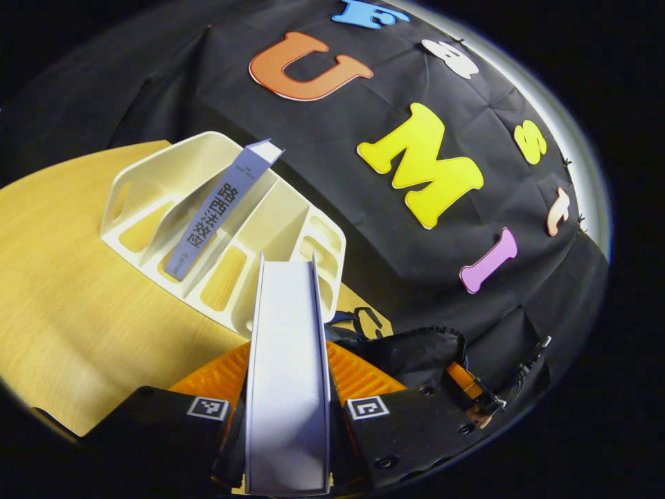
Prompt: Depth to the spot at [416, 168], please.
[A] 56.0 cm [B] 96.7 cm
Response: [A]

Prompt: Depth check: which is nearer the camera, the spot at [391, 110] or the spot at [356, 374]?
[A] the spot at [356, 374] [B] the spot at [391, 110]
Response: [A]

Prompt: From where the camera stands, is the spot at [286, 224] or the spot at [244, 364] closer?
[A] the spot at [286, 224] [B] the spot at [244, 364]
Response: [B]

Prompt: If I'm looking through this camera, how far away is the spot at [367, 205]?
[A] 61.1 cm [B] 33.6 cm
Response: [A]

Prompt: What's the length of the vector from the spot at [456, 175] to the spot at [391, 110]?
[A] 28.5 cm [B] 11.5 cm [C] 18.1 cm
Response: [A]

